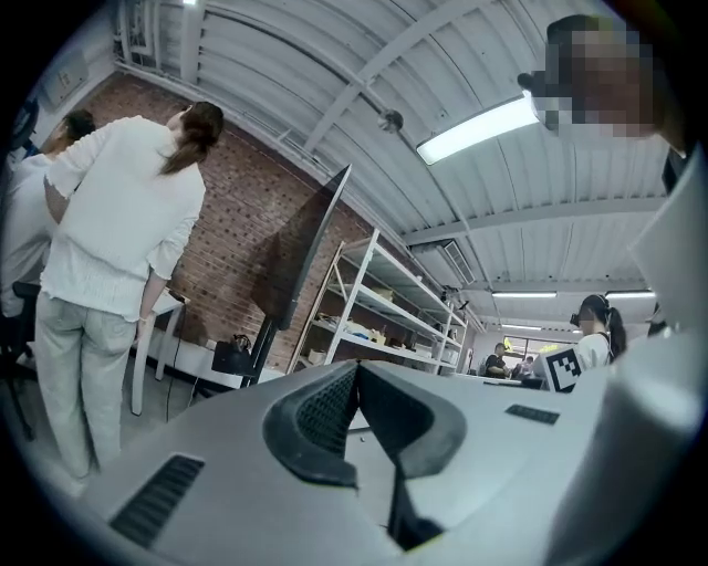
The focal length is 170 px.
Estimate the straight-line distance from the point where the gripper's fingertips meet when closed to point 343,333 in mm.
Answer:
1197

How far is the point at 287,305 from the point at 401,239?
7.477 ft

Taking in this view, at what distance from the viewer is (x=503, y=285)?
2.73 metres

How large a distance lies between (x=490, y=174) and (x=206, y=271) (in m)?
2.86

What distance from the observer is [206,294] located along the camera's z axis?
1.17 m

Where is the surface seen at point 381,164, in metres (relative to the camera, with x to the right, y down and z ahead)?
(0.301, -1.364, 1.694)

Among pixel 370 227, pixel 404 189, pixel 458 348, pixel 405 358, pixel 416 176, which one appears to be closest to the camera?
pixel 416 176

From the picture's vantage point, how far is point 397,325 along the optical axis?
2602 mm

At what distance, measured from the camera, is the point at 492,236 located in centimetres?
194.7

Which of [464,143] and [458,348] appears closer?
[464,143]

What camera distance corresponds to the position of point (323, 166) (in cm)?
172.3

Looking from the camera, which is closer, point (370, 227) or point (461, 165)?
point (461, 165)

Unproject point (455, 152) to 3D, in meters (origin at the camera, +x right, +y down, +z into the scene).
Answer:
(0.752, -0.974, 0.954)

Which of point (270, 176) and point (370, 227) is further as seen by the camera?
point (370, 227)

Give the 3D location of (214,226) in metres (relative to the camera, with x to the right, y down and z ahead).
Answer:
(-1.281, -0.501, 1.205)

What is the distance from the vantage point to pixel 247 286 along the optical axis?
4.574 ft

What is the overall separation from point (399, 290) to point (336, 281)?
1011 mm

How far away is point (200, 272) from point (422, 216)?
2.70m

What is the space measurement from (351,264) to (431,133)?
5.455 feet

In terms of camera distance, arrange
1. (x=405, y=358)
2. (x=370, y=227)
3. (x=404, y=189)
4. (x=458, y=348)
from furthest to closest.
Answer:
1. (x=458, y=348)
2. (x=405, y=358)
3. (x=370, y=227)
4. (x=404, y=189)

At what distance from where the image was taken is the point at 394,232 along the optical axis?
2380 millimetres

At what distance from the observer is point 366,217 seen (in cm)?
223.0

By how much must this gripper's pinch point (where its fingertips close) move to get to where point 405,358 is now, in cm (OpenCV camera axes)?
(85.4, 128.5, 253.4)

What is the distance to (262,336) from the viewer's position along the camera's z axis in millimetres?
998

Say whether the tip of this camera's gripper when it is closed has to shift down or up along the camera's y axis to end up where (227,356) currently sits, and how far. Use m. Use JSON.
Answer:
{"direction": "down", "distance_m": 0.410}

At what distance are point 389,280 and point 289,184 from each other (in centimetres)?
168.4

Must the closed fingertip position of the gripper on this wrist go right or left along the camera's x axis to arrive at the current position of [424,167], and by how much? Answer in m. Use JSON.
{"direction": "right", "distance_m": 0.742}
